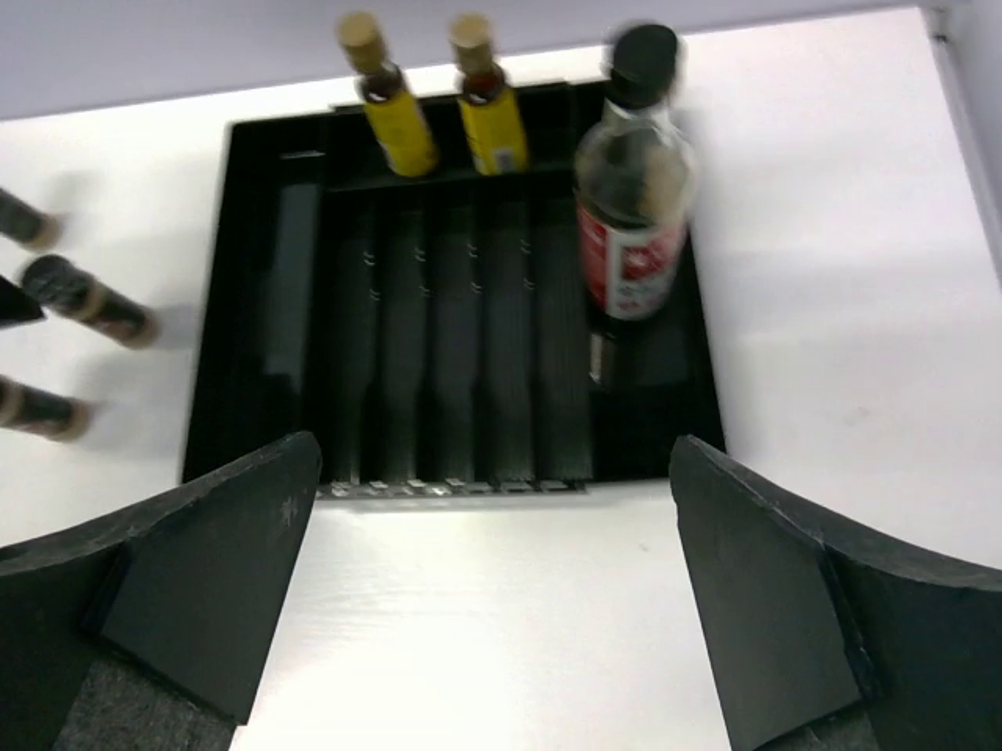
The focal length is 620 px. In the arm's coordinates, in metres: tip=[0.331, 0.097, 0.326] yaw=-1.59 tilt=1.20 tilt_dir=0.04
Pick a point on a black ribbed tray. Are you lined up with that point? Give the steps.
Black ribbed tray: at (454, 312)
Going straight down, the gripper lands at: (580, 534)
Gap right in the image ≈ -0.094 m
Gap up in the image ≈ 0.175 m
Image right, in the arm's axes = (cos(yaw), sin(yaw)) = (cos(-1.59), sin(-1.59)) = (-0.019, -1.000)
Image up, in the arm's axes = (-sin(yaw), cos(yaw)) = (1.000, -0.019)
Move = gap right * image right + gap up * image up = -0.094 * (-0.019, -1.000) + 0.175 * (1.000, -0.019) = (0.177, 0.091) m
Target = tip + move = (0.331, 0.097) + (0.177, 0.091) = (0.508, 0.188) m
Length of the move = sqrt(0.177^2 + 0.091^2) = 0.199 m
Lined up (within 0.02 m)? 0.199 >= 0.02, so no
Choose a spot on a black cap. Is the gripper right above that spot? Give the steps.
Black cap: at (644, 60)
Going straight down, the gripper lands at: (580, 534)
Gap right in the image ≈ 0.050 m
Gap up in the image ≈ 0.173 m
Image right, in the arm's axes = (cos(yaw), sin(yaw)) = (cos(-1.59), sin(-1.59)) = (-0.019, -1.000)
Image up, in the arm's axes = (-sin(yaw), cos(yaw)) = (1.000, -0.019)
Move = gap right * image right + gap up * image up = 0.050 * (-0.019, -1.000) + 0.173 * (1.000, -0.019) = (0.172, -0.053) m
Target = tip + move = (0.331, 0.097) + (0.172, -0.053) = (0.503, 0.044) m
Length of the move = sqrt(0.172^2 + (-0.053)^2) = 0.180 m
Lined up (within 0.02 m)? 0.180 >= 0.02, so no
